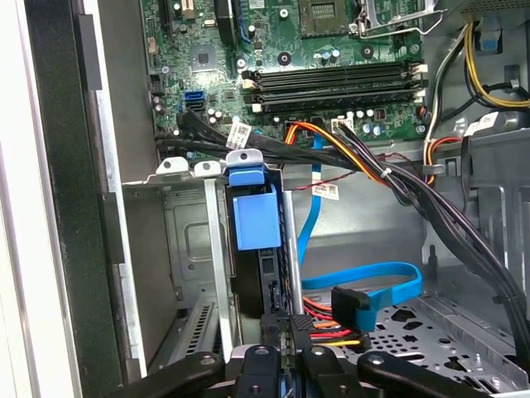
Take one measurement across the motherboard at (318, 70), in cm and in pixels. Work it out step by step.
True size ≈ 23.5 cm
Opposite edges: (149, 70), (420, 70)
Apparent size = 420 - 149 = 271 px
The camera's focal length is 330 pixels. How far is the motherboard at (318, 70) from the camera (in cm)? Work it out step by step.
Distance from the camera = focal length × true size / apparent size = 330 × 23.5 / 271 = 28.6 cm
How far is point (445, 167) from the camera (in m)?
0.266
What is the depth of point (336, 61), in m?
0.293
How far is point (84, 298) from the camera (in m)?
0.140
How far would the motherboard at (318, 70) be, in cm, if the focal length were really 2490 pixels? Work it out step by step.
Distance from the camera = focal length × true size / apparent size = 2490 × 23.5 / 271 = 215.9 cm
